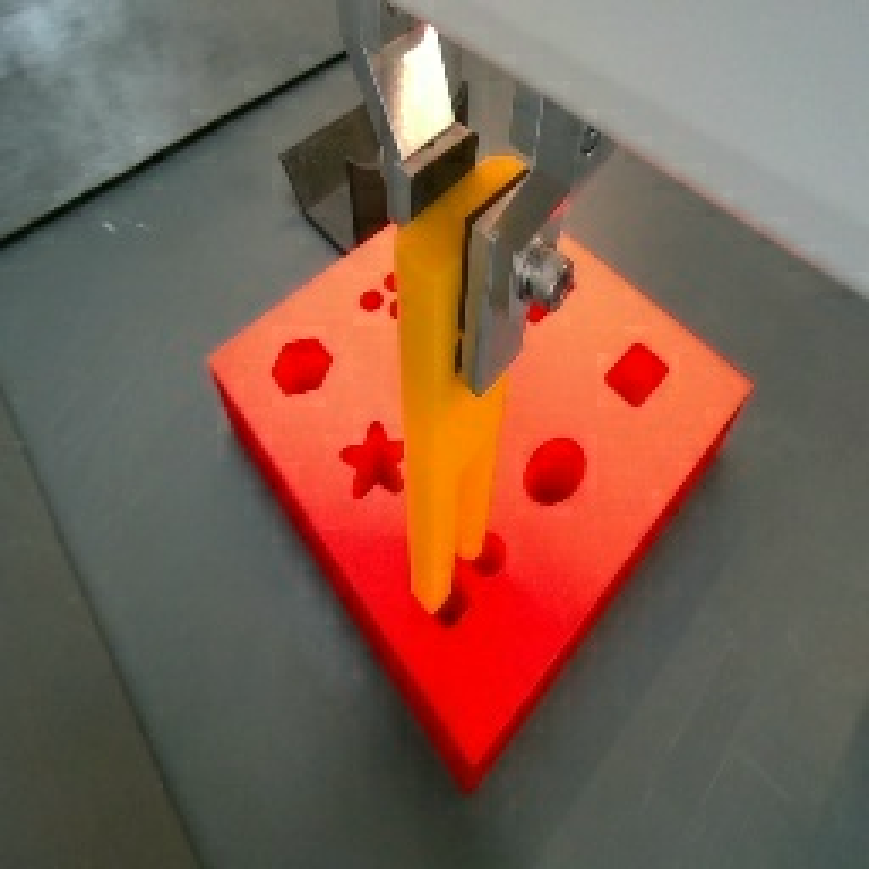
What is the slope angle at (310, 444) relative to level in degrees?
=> 1
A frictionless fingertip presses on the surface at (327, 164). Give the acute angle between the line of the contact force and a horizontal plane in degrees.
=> 32
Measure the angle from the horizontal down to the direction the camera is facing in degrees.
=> 53
